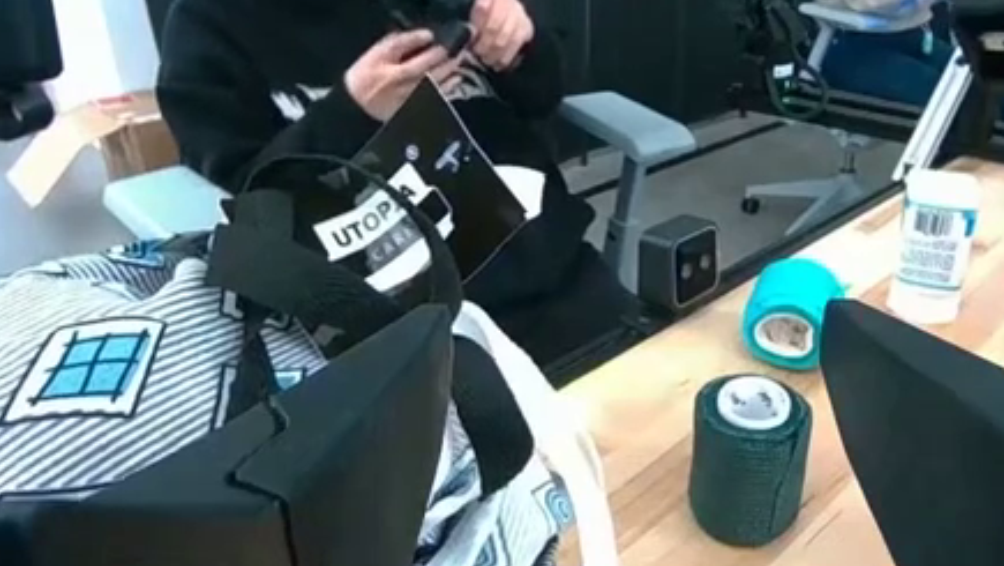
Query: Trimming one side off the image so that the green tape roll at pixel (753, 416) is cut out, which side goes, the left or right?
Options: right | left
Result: right
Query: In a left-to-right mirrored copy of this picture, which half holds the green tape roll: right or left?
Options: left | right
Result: left
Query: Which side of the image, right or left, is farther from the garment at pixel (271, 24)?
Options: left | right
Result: right
